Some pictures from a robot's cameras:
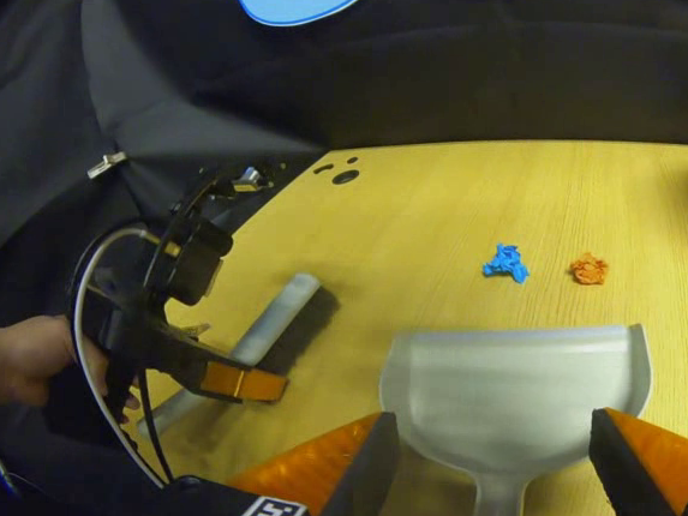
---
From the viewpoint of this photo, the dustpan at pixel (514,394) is twenty-six centimetres away.
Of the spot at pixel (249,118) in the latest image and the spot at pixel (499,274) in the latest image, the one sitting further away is the spot at pixel (249,118) in the latest image.
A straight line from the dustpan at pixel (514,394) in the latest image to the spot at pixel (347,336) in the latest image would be eighteen centimetres long.
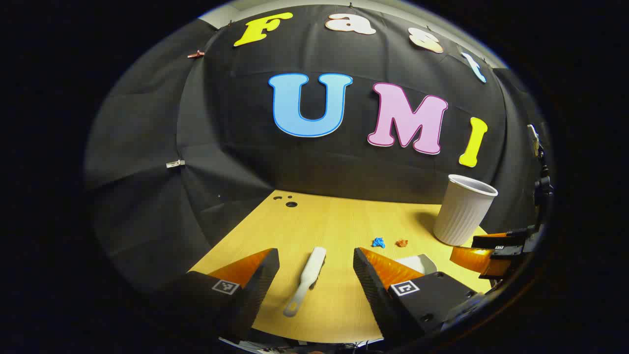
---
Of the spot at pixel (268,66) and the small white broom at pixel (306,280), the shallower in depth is the small white broom at pixel (306,280).
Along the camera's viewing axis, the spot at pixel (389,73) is forty-four centimetres out.
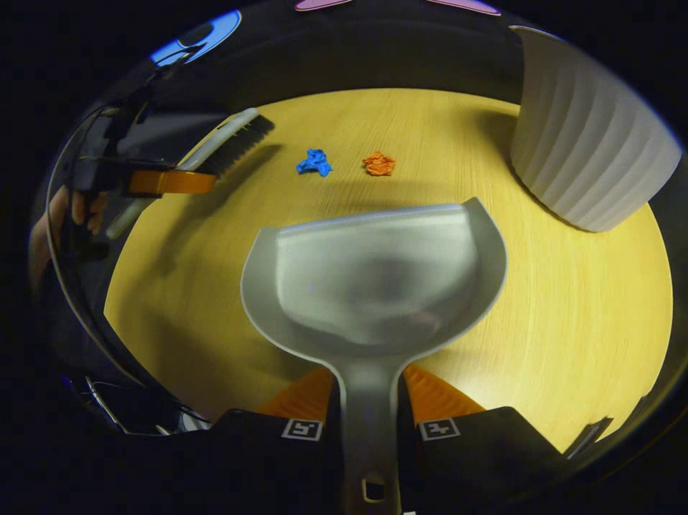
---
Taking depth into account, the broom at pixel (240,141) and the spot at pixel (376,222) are twenty-one centimetres apart.
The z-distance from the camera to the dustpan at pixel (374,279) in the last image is sixteen centimetres.
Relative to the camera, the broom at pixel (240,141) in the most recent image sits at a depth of twenty-three centimetres.
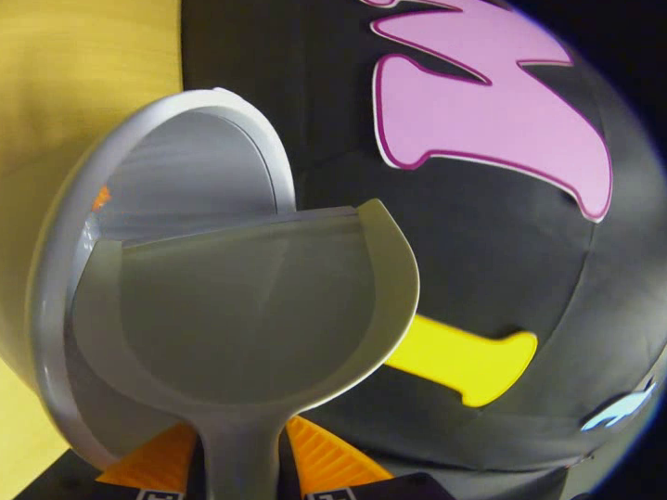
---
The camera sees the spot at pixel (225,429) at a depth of nine centimetres.
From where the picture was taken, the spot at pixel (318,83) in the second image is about fifty-one centimetres away.
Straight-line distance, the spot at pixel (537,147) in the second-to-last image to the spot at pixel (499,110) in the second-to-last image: twenty-eight centimetres.
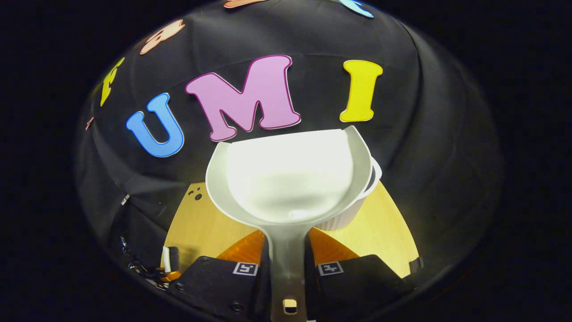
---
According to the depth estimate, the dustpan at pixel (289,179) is seventeen centimetres from the camera.
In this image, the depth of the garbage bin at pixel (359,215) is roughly thirty-two centimetres.
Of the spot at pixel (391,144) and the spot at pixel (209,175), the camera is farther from the spot at pixel (391,144).
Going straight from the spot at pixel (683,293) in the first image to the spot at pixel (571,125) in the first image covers forty-four centimetres.
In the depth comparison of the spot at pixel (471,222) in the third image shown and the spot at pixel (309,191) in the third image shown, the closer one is the spot at pixel (471,222) in the third image shown.
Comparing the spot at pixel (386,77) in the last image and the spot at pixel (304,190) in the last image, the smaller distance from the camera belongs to the spot at pixel (304,190) in the last image.
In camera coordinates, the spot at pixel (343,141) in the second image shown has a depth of sixty-two centimetres.
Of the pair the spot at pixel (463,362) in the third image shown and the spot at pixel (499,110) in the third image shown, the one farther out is the spot at pixel (499,110) in the third image shown.
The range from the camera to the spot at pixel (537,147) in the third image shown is fourteen centimetres.
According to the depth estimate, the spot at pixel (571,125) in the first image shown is fifty-five centimetres from the camera.
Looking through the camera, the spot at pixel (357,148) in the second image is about sixty-two centimetres away.
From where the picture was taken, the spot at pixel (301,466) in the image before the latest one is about eight centimetres away.
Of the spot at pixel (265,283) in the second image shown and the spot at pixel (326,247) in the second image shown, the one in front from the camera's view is the spot at pixel (265,283) in the second image shown.
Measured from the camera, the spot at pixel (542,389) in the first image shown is twenty-five centimetres away.
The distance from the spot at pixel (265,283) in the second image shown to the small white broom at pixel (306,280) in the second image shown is twenty-two centimetres.
